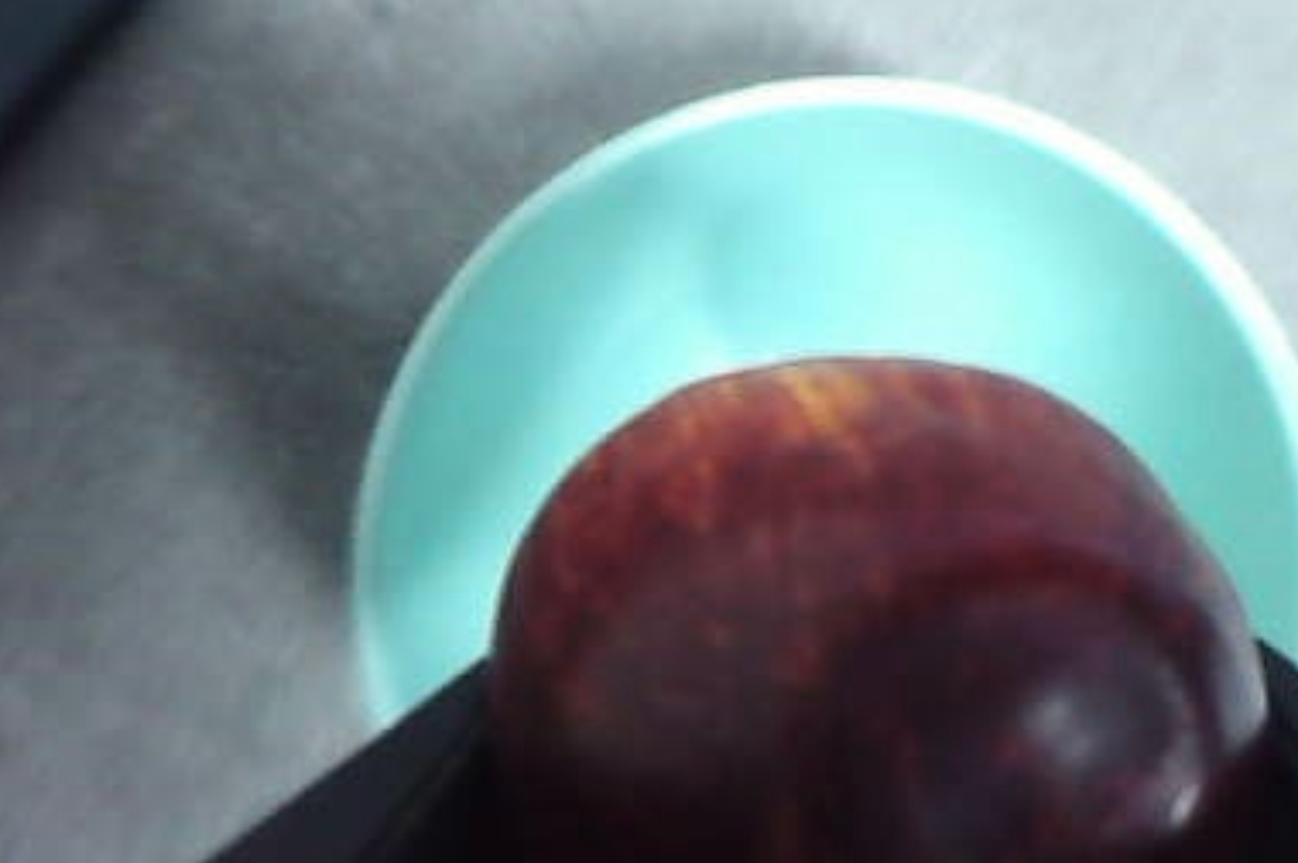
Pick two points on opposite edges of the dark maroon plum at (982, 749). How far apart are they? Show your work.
Actual size ~ 4.9 cm
Endpoints: (498, 749), (1262, 749)
Apparent size = 1262 - 498 = 764 px
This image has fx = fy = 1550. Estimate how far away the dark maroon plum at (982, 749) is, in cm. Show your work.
Depth = focal length * actual size / apparent size = 1550 * 4.9 / 764 = 9.9 cm
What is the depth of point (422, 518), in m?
0.192
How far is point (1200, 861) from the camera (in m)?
0.094
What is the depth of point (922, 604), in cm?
9.3
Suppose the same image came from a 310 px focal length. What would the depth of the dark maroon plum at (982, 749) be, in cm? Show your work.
Depth = focal length * actual size / apparent size = 310 * 4.9 / 764 = 2.0 cm
